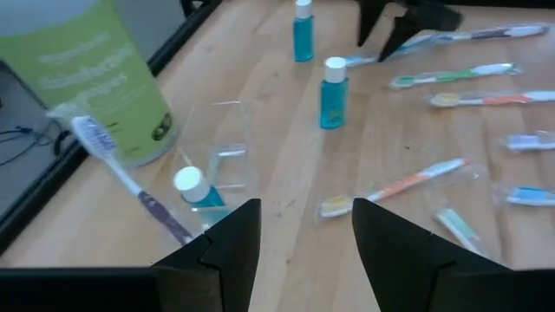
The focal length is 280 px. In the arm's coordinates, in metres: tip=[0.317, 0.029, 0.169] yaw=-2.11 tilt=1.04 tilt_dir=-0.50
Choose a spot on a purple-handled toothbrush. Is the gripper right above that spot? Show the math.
Purple-handled toothbrush: pixel (121, 169)
Spot straight below the gripper: (304, 307)
Error right in the picture: about -0.129 m
Error up in the picture: about 0.067 m
Picture right, in the arm's axes = (cos(yaw), sin(yaw)) = (cos(-2.11), sin(-2.11)) = (-0.513, -0.858)
Picture up, in the arm's axes = (-sin(yaw), cos(yaw)) = (0.858, -0.513)
Move = error right * picture right + error up * picture up = -0.129 * (-0.513, -0.858) + 0.067 * (0.858, -0.513) = (0.124, 0.076) m
New position = tip + move = (0.317, 0.029) + (0.124, 0.076) = (0.441, 0.105) m
Length of the move = sqrt(0.124^2 + 0.076^2) = 0.145 m
Lined up (within 0.02 m)? 0.145 >= 0.02, so no
